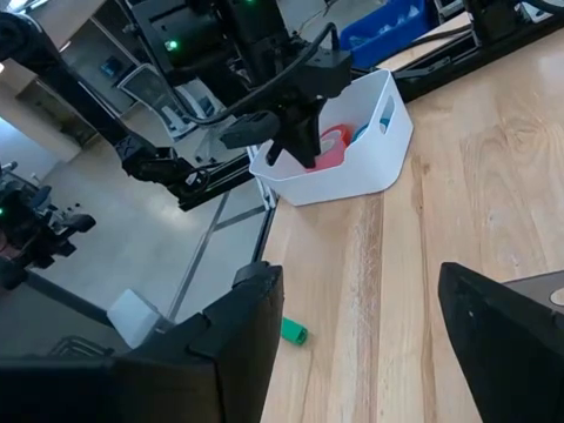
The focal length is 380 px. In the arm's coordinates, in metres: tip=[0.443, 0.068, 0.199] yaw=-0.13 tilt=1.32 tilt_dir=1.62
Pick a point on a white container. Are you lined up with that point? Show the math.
White container: at (360, 180)
Where the gripper would land if lowered straight down: below the picture
Error right in the picture ≈ -0.066 m
Error up in the picture ≈ 0.303 m
Picture right, in the arm's axes = (cos(yaw), sin(yaw)) = (cos(-0.13), sin(-0.13)) = (0.992, -0.130)
Picture up, in the arm's axes = (-sin(yaw), cos(yaw)) = (0.130, 0.992)
Move = error right × picture right + error up × picture up = -0.066 × (0.992, -0.130) + 0.303 × (0.130, 0.992) = (-0.026, 0.309) m
New position = tip + move = (0.443, 0.068) + (-0.026, 0.309) = (0.417, 0.377) m
Distance to move = √((-0.026)² + 0.309²) = 0.310 m
Lined up (within 0.02 m)? 0.310 ≥ 0.02, so no
